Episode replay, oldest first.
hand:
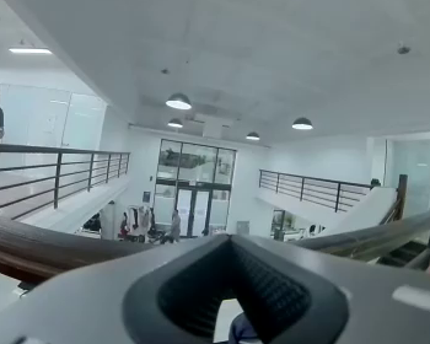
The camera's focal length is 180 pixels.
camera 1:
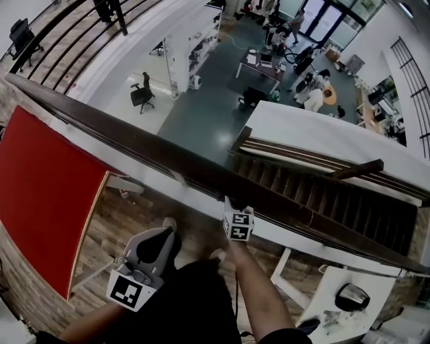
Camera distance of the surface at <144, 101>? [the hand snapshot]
627 cm.

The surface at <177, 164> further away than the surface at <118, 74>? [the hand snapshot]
Yes.

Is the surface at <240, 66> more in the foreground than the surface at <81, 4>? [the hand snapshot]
No.

